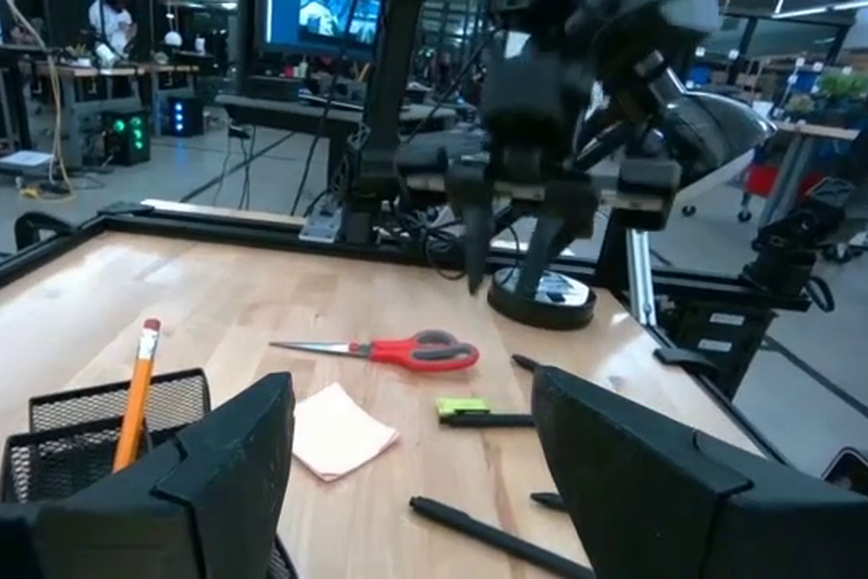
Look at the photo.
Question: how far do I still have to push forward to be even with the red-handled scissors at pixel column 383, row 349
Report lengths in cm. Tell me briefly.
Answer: Roughly 34.7 cm ahead of the tips.

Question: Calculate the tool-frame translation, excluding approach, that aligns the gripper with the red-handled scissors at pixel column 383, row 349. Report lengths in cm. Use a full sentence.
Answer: It's 0.8 cm right and 16.0 cm down in the gripper's frame.

